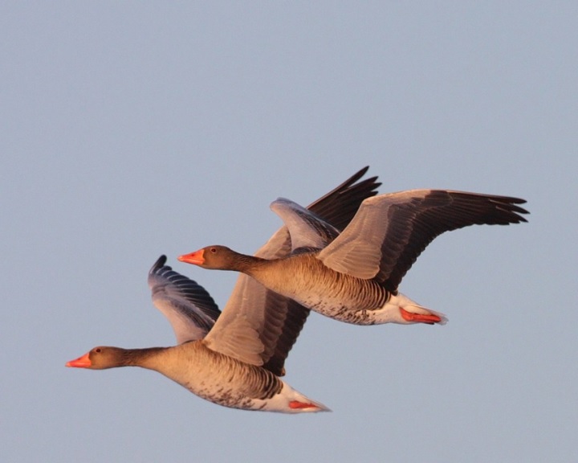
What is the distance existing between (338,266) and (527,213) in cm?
288

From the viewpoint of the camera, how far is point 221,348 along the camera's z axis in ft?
67.3

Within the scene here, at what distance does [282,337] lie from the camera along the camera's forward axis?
21250 mm

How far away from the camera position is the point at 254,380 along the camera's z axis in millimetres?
20531

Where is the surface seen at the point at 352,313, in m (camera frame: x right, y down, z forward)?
(0.94, 1.22, 20.22)

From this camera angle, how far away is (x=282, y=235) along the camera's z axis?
880 inches

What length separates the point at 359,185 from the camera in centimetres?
2405

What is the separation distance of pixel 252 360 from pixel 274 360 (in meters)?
0.44

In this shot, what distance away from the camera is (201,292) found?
24.4m

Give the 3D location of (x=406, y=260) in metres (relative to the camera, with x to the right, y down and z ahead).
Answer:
(1.77, 0.43, 20.34)

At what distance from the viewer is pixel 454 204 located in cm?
1981

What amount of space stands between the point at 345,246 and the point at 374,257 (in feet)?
1.78

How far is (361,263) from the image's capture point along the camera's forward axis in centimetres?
2023

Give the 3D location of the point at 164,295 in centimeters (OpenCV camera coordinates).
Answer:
(-220, 112, 2384)

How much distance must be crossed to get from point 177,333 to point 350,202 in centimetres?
410

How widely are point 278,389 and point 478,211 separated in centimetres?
409

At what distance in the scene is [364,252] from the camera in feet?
66.1

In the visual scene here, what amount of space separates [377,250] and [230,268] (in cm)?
232
